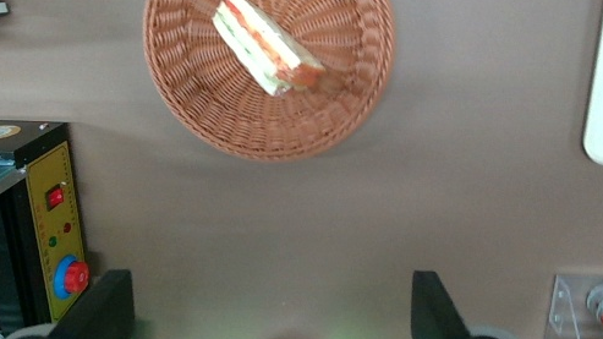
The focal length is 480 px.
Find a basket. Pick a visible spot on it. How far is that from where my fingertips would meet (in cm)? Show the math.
Where the fingertips would meet: pixel (276, 278), depth ≈ 16.3 cm
Basket: pixel (180, 89), depth ≈ 59.4 cm
Forward = object depth - fingertip depth = 59.4 - 16.3 = 43.1 cm
Right of the fingertips ≈ -15.2 cm
Down from the fingertips ≈ -9.8 cm
Total distance = sqrt(forward^2 + right^2 + down^2) = sqrt(43.1^2 + (-15.2)^2 + (-9.8)^2) = 46.7 cm
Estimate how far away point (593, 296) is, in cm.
67.6
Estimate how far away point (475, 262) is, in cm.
68.3
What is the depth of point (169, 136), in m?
0.649
